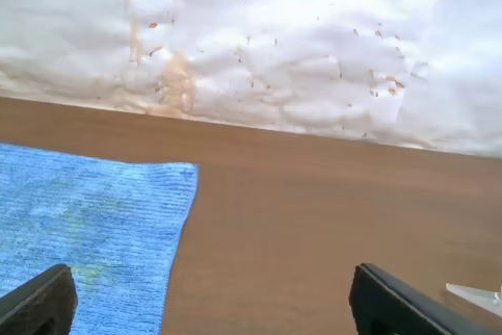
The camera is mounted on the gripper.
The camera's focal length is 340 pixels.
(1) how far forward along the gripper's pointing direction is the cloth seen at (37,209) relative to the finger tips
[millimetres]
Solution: Approximately 222 millimetres.
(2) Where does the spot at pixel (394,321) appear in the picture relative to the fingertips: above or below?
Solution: The spot at pixel (394,321) appears below the fingertips in the picture.
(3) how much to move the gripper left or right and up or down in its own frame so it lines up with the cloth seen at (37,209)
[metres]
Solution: The gripper should go 0.199 metres left and 0.139 metres down.
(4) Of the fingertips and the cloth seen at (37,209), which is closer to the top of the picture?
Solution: The cloth seen at (37,209) is closer to the top edge than the fingertips.
